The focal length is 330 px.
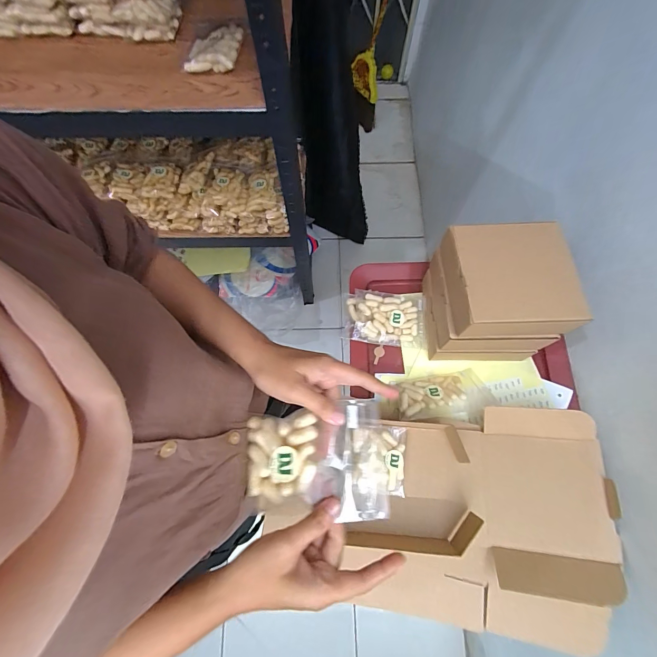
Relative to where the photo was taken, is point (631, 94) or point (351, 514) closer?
point (351, 514)

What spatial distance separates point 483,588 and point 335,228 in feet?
4.215

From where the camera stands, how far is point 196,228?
0.872 meters

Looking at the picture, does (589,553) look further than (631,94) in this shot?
No

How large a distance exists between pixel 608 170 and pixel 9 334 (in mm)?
1556

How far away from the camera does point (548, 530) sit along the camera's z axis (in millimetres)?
455

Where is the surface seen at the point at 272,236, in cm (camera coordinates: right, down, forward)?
(-15.0, -24.8, 89.0)

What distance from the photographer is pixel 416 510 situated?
19.17 inches

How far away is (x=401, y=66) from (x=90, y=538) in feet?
7.610

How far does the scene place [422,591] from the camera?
0.453 meters

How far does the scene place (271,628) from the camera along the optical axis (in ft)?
3.806

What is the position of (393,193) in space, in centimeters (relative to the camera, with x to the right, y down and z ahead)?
(31.4, -65.5, 160.1)

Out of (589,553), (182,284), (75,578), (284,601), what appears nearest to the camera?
(75,578)

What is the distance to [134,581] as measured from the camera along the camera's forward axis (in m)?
0.201

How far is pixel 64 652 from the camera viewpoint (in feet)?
0.540

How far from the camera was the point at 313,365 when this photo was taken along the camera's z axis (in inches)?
11.68

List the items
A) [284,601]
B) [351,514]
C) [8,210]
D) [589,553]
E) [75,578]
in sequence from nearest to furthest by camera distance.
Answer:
[75,578]
[8,210]
[284,601]
[351,514]
[589,553]

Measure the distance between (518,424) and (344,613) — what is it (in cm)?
110.4

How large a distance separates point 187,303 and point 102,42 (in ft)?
2.065

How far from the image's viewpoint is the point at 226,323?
0.318 metres

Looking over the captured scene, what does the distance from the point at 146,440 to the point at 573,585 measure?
53.0cm

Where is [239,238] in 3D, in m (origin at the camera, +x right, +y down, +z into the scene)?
(-0.244, -0.247, 0.907)

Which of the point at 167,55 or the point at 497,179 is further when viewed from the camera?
the point at 497,179
